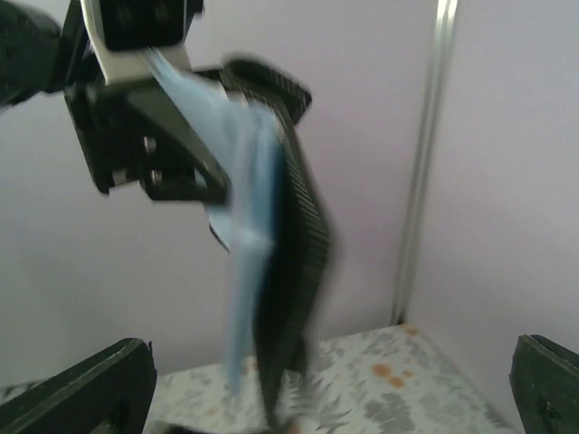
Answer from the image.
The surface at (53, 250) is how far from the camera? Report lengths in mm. About 670 millimetres from the camera.
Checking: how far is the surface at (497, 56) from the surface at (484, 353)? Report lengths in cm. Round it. I get 54 centimetres.
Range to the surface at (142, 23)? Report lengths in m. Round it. I'd estimate 0.21 metres.
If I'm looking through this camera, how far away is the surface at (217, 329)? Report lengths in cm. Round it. That's 82 centimetres.
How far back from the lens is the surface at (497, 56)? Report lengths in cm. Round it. About 62 centimetres from the camera.
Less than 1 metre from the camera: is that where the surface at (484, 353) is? Yes
